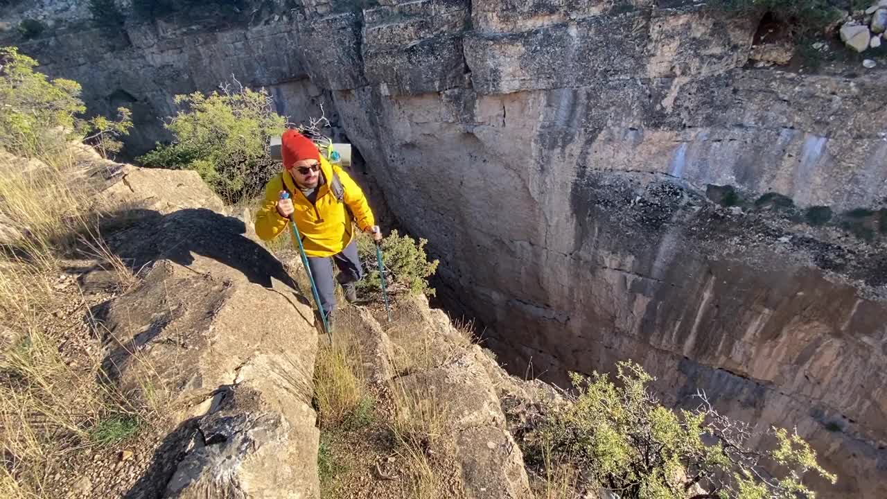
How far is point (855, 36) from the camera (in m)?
4.223
